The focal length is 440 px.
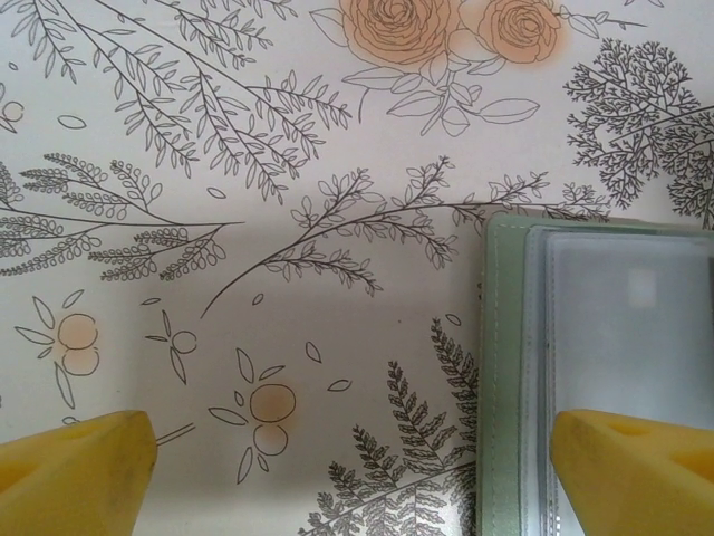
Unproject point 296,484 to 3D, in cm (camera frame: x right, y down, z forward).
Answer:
(-1.8, 6.1, 12.2)

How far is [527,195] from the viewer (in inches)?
5.44

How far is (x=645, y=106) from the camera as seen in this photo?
0.479 ft

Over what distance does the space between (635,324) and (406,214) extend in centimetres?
7.4

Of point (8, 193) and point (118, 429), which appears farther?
point (8, 193)

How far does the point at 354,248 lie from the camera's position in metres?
0.131

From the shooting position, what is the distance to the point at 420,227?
0.438ft

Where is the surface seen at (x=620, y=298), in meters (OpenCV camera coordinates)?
(0.076, 0.009, 0.126)

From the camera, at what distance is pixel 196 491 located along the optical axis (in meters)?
0.119

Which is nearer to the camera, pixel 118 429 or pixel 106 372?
pixel 118 429

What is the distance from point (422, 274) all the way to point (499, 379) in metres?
0.037

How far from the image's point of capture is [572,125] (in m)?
0.142

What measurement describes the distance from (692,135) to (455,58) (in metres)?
0.085

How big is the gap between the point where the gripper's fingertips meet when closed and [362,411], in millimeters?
33

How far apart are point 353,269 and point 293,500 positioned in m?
0.067

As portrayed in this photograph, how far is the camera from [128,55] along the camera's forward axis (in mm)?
131

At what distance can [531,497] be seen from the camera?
0.119 m

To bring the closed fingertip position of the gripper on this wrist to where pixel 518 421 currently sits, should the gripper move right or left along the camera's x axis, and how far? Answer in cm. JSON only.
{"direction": "right", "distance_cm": 4.2}

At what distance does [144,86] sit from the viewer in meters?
0.131

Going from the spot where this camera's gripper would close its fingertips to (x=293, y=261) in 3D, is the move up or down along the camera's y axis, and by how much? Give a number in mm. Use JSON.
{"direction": "up", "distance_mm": 36}

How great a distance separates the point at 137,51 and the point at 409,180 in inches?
3.63

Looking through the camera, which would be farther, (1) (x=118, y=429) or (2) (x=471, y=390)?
(2) (x=471, y=390)

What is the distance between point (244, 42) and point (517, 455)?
0.147 m

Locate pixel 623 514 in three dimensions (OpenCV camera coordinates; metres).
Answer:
(0.047, 0.044, 0.077)

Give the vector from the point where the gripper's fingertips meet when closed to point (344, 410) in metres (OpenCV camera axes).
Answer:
(-0.007, 0.006, 0.031)
